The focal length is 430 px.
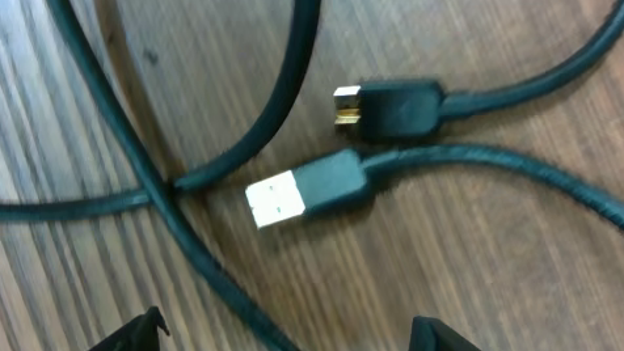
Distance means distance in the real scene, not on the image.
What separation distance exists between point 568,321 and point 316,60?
0.10 meters

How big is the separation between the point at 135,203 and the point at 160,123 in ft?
0.08

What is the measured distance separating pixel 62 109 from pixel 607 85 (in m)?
0.15

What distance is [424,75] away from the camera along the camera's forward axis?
120mm

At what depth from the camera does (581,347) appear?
0.12 metres

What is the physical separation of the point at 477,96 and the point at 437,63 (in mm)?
14

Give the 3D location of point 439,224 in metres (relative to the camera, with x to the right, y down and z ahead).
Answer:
(0.035, 0.013, 0.117)

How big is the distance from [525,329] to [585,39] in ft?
0.26

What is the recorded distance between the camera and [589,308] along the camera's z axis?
116mm

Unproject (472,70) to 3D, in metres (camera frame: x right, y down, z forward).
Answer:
(0.044, -0.029, 0.120)

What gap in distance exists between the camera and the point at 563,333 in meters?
0.12

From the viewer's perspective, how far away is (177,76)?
4.75 inches

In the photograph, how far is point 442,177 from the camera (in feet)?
0.39

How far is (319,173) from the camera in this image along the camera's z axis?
0.360 feet

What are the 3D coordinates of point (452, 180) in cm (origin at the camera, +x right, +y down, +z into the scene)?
(3.8, 0.1, 11.8)

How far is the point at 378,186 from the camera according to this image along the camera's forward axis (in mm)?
118

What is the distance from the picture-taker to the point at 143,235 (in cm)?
11.8

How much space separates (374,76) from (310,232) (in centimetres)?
4.7
